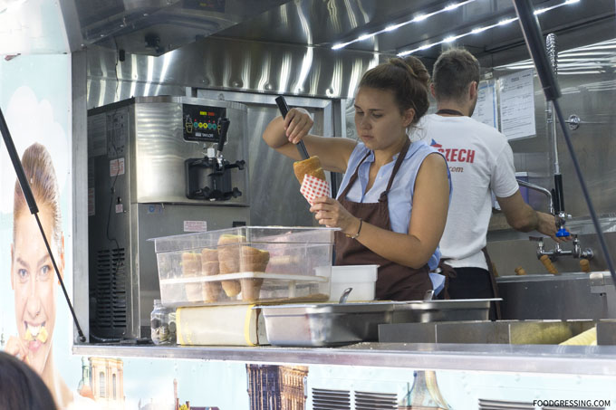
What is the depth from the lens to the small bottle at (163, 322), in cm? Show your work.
Edges: (159, 300), (161, 345)
True span across the line of sight ≈ 15.0 cm
Span in the image = √((161 - 159)² + (345 - 300)²) = 45 px
Focal length ≈ 840 px
Depth = focal length × true span / span in the image = 840 × 15.0 / 45 = 280.0 cm
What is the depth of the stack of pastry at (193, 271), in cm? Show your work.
Edges: (191, 251), (192, 301)
True span across the line of sight ≈ 14.1 cm
Span in the image = √((192 - 191)² + (301 - 251)²) = 50 px
Depth = focal length × true span / span in the image = 840 × 14.1 / 50 = 236.9 cm
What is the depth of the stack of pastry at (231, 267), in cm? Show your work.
Edges: (231, 234), (227, 296)
True span across the line of sight ≈ 16.8 cm
Span in the image = √((231 - 227)² + (296 - 234)²) = 62 px
Depth = focal length × true span / span in the image = 840 × 16.8 / 62 = 227.6 cm
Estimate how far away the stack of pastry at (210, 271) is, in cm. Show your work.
Edges: (209, 248), (212, 302)
True span across the line of sight ≈ 14.9 cm
Span in the image = √((212 - 209)² + (302 - 248)²) = 54 px
Depth = focal length × true span / span in the image = 840 × 14.9 / 54 = 231.8 cm
